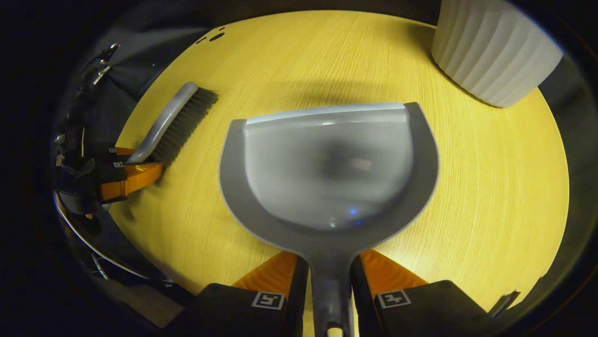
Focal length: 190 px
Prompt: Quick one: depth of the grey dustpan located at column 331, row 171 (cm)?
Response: 16.3cm

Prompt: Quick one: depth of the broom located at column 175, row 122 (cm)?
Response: 20.2cm

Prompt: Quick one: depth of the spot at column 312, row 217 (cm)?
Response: 15.4cm

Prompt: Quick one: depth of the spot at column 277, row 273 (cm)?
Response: 9.8cm

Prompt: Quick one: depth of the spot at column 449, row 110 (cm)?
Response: 15.7cm

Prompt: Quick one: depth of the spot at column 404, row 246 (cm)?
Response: 13.3cm

